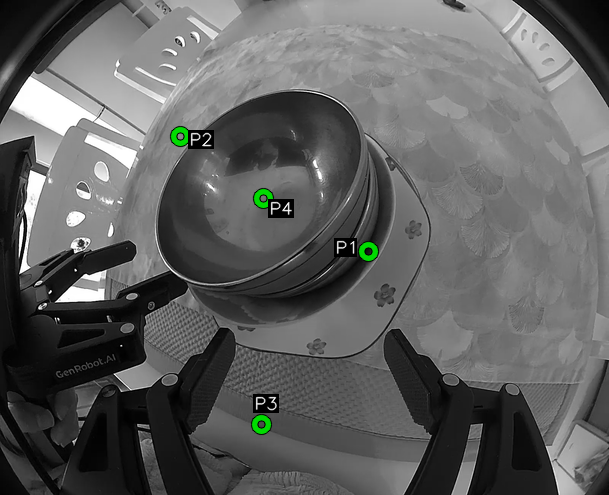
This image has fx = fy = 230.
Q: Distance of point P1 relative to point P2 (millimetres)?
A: 359
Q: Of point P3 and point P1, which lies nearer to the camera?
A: point P1
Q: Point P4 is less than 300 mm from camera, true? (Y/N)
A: Y.
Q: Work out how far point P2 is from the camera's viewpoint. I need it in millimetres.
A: 296
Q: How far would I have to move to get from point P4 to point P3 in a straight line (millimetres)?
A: 222
